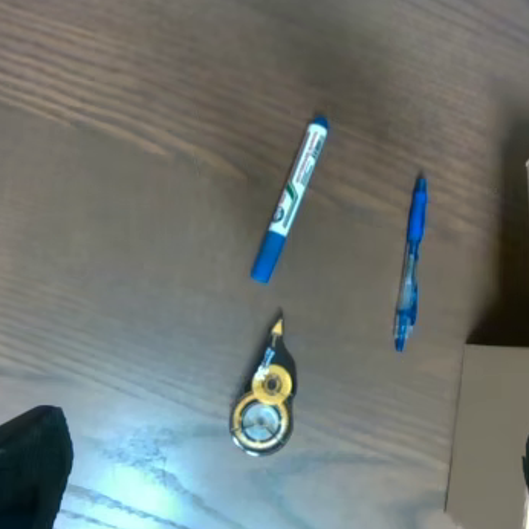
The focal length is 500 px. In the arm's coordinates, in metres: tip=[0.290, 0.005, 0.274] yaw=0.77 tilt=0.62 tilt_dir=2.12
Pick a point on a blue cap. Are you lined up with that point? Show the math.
Blue cap: pixel (271, 245)
Going straight down, the gripper lands at: (231, 359)
Gap right in the picture ≈ 0.027 m
Gap up in the picture ≈ 0.087 m
Picture right, in the arm's axes = (cos(yaw), sin(yaw)) = (cos(0.77), sin(0.77)) = (0.718, 0.696)
Picture up, in the arm's axes = (-sin(yaw), cos(yaw)) = (-0.696, 0.718)
Move = gap right · picture right + gap up · picture up = 0.027 · (0.718, 0.696) + 0.087 · (-0.696, 0.718) = (-0.041, 0.081) m
New position = tip + move = (0.290, 0.005) + (-0.041, 0.081) = (0.249, 0.086) m
Length of the move = √((-0.041)² + 0.081²) = 0.091 m
Lined up (within 0.02 m)? 0.091 ≥ 0.02, so no
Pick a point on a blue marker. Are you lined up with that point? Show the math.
Blue marker: pixel (288, 205)
Going straight down, the gripper lands at: (231, 359)
Gap right in the picture ≈ 0.039 m
Gap up in the picture ≈ 0.118 m
Picture right, in the arm's axes = (cos(yaw), sin(yaw)) = (cos(0.77), sin(0.77)) = (0.718, 0.696)
Picture up, in the arm's axes = (-sin(yaw), cos(yaw)) = (-0.696, 0.718)
Move = gap right · picture right + gap up · picture up = 0.039 · (0.718, 0.696) + 0.118 · (-0.696, 0.718) = (-0.054, 0.112) m
New position = tip + move = (0.290, 0.005) + (-0.054, 0.112) = (0.236, 0.117) m
Length of the move = √((-0.054)² + 0.112²) = 0.124 m
Lined up (within 0.02 m)? 0.124 ≥ 0.02, so no
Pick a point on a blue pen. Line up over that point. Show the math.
Blue pen: pixel (407, 303)
Going straight down, the gripper lands at: (231, 359)
Gap right in the picture ≈ 0.137 m
Gap up in the picture ≈ 0.045 m
Picture right, in the arm's axes = (cos(yaw), sin(yaw)) = (cos(0.77), sin(0.77)) = (0.718, 0.696)
Picture up, in the arm's axes = (-sin(yaw), cos(yaw)) = (-0.696, 0.718)
Move = gap right · picture right + gap up · picture up = 0.137 · (0.718, 0.696) + 0.045 · (-0.696, 0.718) = (0.067, 0.128) m
New position = tip + move = (0.290, 0.005) + (0.067, 0.128) = (0.357, 0.133) m
Length of the move = √(0.067² + 0.128²) = 0.144 m
Lined up already (within 0.02 m)? 0.144 ≥ 0.02, so no
